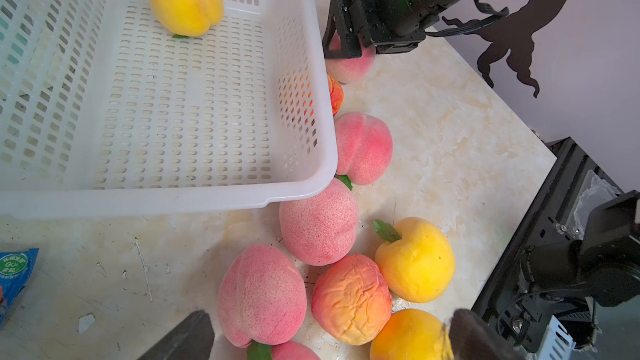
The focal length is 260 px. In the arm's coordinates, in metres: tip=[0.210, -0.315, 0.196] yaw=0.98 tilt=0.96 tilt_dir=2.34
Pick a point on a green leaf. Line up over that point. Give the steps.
Green leaf: pixel (260, 351)
Going straight down, the gripper lands at: (284, 320)
Offset right in the image ≈ -0.016 m
Offset up in the image ≈ -0.019 m
Image right, in the arm's axes = (cos(yaw), sin(yaw)) = (cos(0.98), sin(0.98)) = (0.557, 0.830)
Image up, in the arm's axes = (-sin(yaw), cos(yaw)) = (-0.830, 0.557)
Move = offset right * image right + offset up * image up = -0.016 * (0.557, 0.830) + (-0.019) * (-0.830, 0.557) = (0.007, -0.024) m
Goal = tip + move = (0.210, -0.315) + (0.007, -0.024) = (0.217, -0.339) m
Distance to move = sqrt(0.007^2 + (-0.024)^2) = 0.025 m
Already lined up (within 0.02 m)? 0.025 >= 0.02, so no
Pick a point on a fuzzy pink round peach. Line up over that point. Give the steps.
Fuzzy pink round peach: pixel (262, 298)
Going straight down, the gripper lands at: (284, 320)
Offset right in the image ≈ -0.018 m
Offset up in the image ≈ 0.014 m
Image right, in the arm's axes = (cos(yaw), sin(yaw)) = (cos(0.98), sin(0.98)) = (0.557, 0.830)
Image up, in the arm's axes = (-sin(yaw), cos(yaw)) = (-0.830, 0.557)
Move = offset right * image right + offset up * image up = -0.018 * (0.557, 0.830) + 0.014 * (-0.830, 0.557) = (-0.022, -0.007) m
Goal = tip + move = (0.210, -0.315) + (-0.022, -0.007) = (0.188, -0.322) m
Distance to move = sqrt((-0.022)^2 + (-0.007)^2) = 0.023 m
Already lined up (within 0.02 m)? 0.023 >= 0.02, so no
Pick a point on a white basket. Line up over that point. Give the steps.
White basket: pixel (112, 118)
Going straight down, the gripper lands at: (284, 320)
Offset right in the image ≈ -0.189 m
Offset up in the image ≈ 0.181 m
Image right, in the arm's axes = (cos(yaw), sin(yaw)) = (cos(0.98), sin(0.98)) = (0.557, 0.830)
Image up, in the arm's axes = (-sin(yaw), cos(yaw)) = (-0.830, 0.557)
Move = offset right * image right + offset up * image up = -0.189 * (0.557, 0.830) + 0.181 * (-0.830, 0.557) = (-0.256, -0.056) m
Goal = tip + move = (0.210, -0.315) + (-0.256, -0.056) = (-0.046, -0.371) m
Distance to move = sqrt((-0.256)^2 + (-0.056)^2) = 0.262 m
Already lined up (within 0.02 m)? 0.262 >= 0.02, so no
